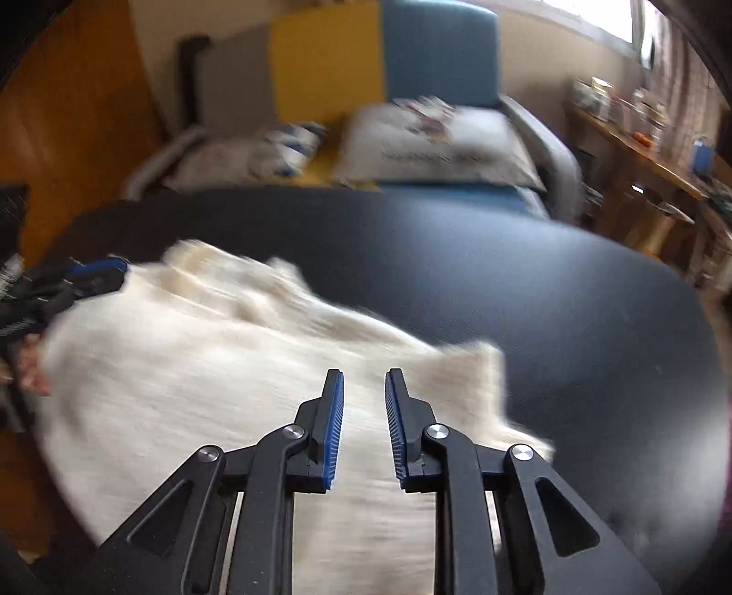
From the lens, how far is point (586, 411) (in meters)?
0.14

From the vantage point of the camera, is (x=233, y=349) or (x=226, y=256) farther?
(x=226, y=256)

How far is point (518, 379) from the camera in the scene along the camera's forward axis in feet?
0.56

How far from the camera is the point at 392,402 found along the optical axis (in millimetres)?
96

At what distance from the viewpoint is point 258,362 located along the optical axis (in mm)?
169

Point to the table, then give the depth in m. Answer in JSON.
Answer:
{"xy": [503, 274], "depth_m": 0.225}

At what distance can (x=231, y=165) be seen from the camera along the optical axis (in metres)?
0.68

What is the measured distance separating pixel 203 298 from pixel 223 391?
105 mm

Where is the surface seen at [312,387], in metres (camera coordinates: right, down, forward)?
(-0.028, 0.047, 0.157)

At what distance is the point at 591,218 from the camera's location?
735mm

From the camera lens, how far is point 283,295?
0.22 m

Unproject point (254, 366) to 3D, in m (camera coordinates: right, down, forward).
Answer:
(-0.067, 0.038, 0.166)

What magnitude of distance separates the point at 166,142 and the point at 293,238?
1.64 meters

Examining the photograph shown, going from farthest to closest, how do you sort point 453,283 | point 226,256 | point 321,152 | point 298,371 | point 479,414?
point 321,152 > point 226,256 > point 453,283 > point 298,371 > point 479,414

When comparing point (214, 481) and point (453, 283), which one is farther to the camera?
point (453, 283)

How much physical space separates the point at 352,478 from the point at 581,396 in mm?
170

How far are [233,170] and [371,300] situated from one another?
70.2 centimetres

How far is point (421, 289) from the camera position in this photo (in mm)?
225
